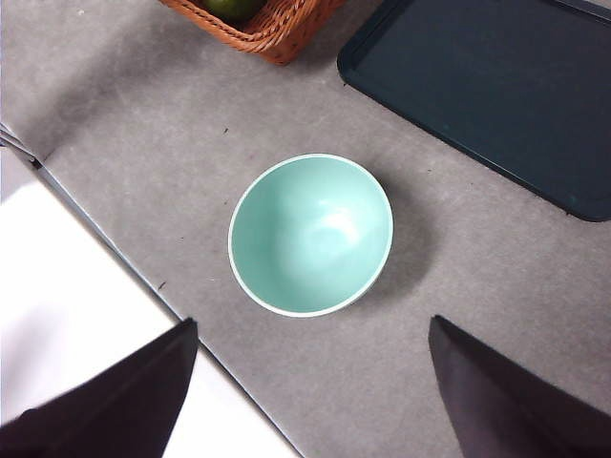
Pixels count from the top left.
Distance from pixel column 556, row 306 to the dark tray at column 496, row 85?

18.3 centimeters.

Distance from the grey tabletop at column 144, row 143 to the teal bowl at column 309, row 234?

21.1 centimeters.

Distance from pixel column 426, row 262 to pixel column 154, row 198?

25.9 centimeters.

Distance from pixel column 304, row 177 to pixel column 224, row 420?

19.3 centimeters.

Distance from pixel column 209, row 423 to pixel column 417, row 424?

15.4 centimeters.

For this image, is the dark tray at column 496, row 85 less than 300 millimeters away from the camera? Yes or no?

No.

